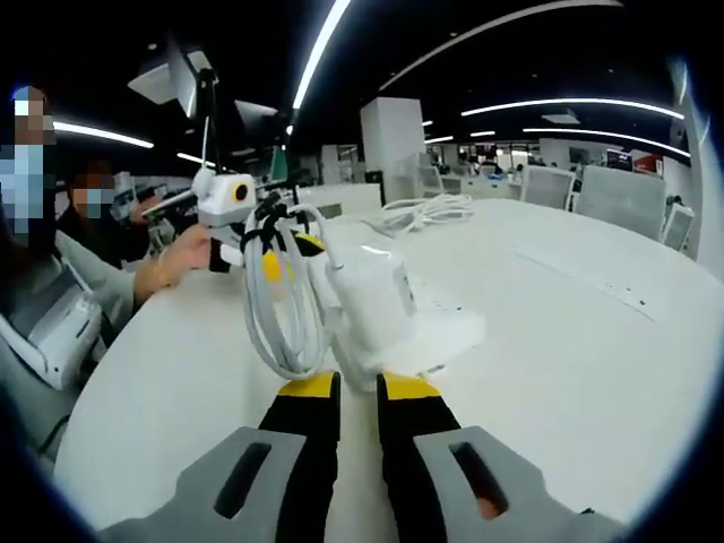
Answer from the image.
Input: The charger at (373, 303) is how far from the camera in m? Tell me briefly.
Output: The depth is 0.11 m.
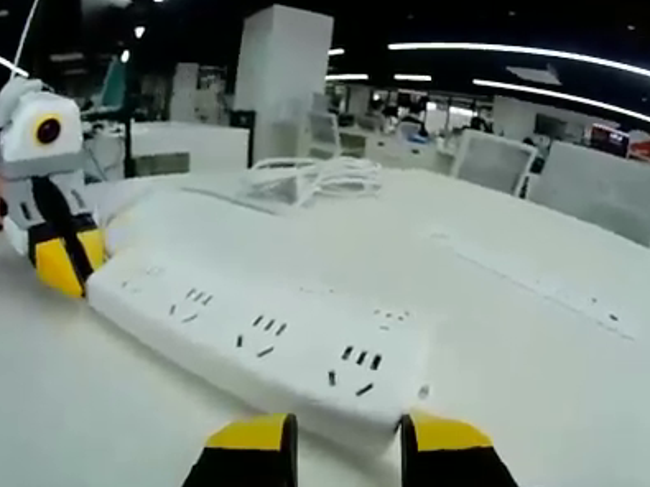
Input: The spot at (510, 303) is how far from the camera in m? Tell me briefly.
Output: The depth is 0.26 m.
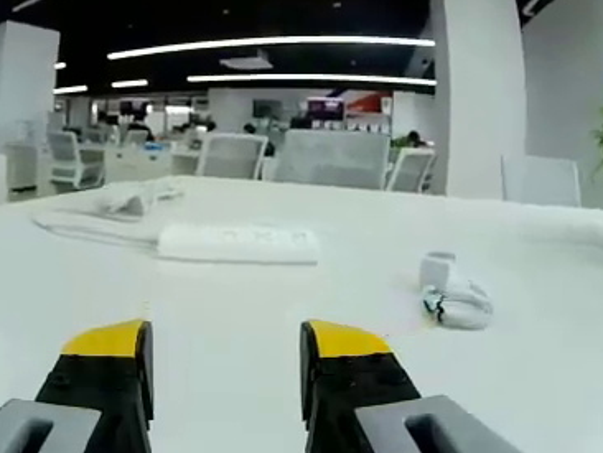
Input: The charger at (448, 289) is how far from the camera in m? Tell me briefly.
Output: The depth is 0.34 m.
